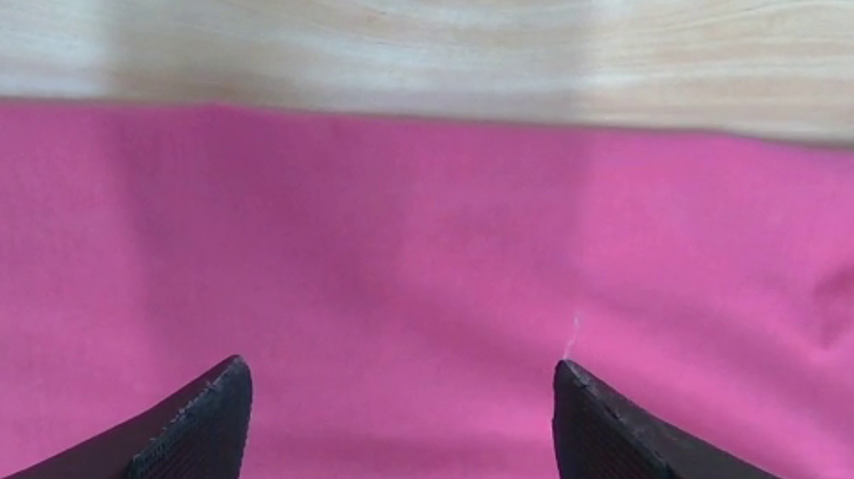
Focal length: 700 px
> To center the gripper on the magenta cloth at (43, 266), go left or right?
Left
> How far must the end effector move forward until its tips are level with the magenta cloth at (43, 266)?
Around 36 mm
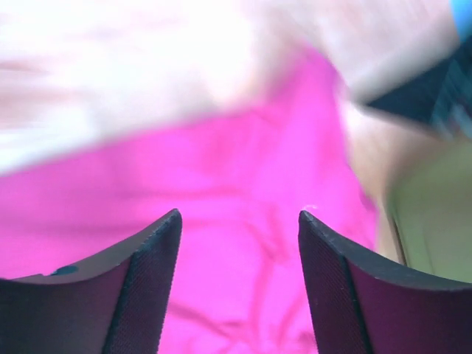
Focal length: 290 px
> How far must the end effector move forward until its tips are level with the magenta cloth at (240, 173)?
Around 135 mm
